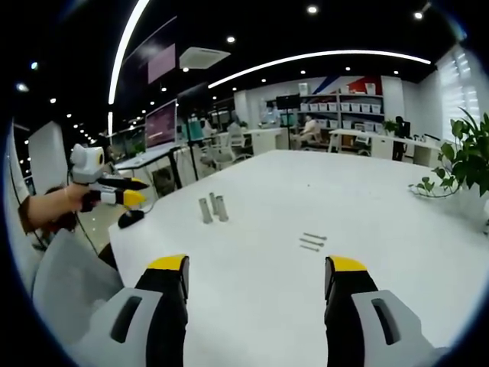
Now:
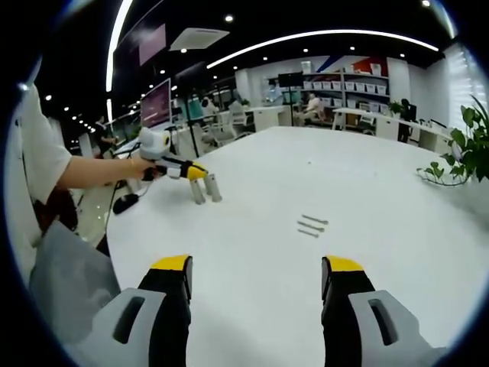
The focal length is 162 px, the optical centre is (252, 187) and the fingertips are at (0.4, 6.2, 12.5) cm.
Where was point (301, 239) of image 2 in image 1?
[303, 254]
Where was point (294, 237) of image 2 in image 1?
[296, 253]
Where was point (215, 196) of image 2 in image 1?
[222, 216]
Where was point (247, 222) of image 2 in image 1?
[253, 239]
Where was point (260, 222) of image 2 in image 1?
[265, 239]
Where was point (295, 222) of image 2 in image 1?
[297, 239]
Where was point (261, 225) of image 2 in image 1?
[266, 243]
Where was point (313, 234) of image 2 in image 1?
[314, 249]
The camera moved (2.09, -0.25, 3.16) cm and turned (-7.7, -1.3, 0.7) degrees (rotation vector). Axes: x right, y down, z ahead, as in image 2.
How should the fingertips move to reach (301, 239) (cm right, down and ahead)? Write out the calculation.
Same point in image 1: (303, 254)
Lens distortion: too large to triangulate
Estimated depth ≈ 24.6 cm
Right of the camera ≈ 8.1 cm
Down from the camera ≈ 8.5 cm
From the fingertips = (right, down, depth) - fingertips = (8.1, 8.5, 24.6) - (0.4, 6.2, 12.5) = (7.7, 2.3, 12.1) cm
Between the fingers? no
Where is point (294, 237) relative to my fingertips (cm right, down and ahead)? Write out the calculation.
Same point in image 1: (296, 253)
Lens distortion: small
Corrected for the turn = (296, 253) rotated by (7.7, 1.3, -0.7) degrees = (299, 229)
Parallax in y = 229 - 237 = -8 px, too small to triangulate
Estimated depth ≈ 25.3 cm
Right of the camera ≈ 7.0 cm
Down from the camera ≈ 8.3 cm
From the fingertips = (right, down, depth) - fingertips = (7.0, 8.3, 25.3) - (0.4, 6.2, 12.5) = (6.6, 2.1, 12.8) cm
Between the fingers? no
